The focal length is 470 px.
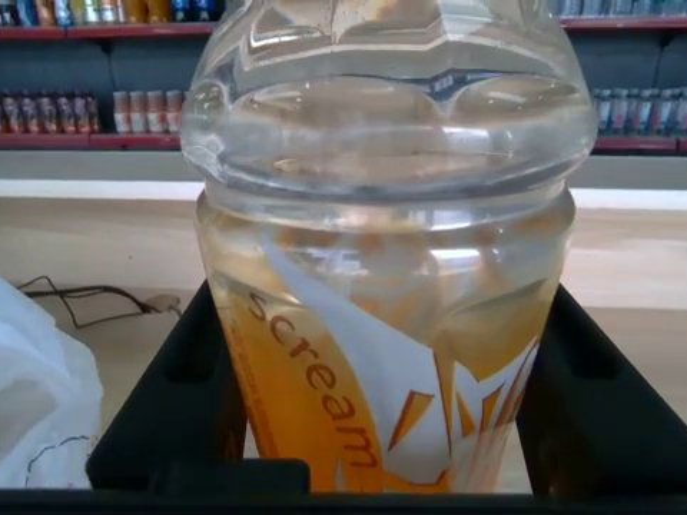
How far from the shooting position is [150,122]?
1723 mm

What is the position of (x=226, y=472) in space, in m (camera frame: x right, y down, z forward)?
(-0.015, 0.028, 0.061)

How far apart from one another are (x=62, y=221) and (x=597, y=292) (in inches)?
24.00

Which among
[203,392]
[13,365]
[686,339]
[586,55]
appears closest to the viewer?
[203,392]

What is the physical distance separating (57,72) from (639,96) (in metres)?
2.07

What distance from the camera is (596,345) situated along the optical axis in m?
0.08

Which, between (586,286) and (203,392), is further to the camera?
(586,286)

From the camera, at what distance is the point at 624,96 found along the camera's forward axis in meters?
1.52

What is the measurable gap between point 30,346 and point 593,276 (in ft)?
1.63

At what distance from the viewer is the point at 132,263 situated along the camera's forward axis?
0.57 m

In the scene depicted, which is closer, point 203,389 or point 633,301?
point 203,389

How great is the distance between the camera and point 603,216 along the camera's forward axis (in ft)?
1.48

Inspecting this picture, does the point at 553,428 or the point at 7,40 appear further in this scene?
the point at 7,40

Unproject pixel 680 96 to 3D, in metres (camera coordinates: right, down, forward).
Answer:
(1.091, -0.522, 1.513)

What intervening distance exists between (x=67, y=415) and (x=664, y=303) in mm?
544

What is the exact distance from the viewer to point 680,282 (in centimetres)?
47.4

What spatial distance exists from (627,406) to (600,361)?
12mm

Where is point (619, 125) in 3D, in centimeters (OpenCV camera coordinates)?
(92.0, -44.1, 156.2)

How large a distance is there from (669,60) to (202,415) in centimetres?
204.6

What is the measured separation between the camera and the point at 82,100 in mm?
1657

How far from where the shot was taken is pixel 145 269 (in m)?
0.57

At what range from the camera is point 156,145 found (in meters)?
1.75

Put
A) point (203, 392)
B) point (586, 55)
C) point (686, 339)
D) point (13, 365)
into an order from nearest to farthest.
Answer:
point (203, 392)
point (13, 365)
point (686, 339)
point (586, 55)
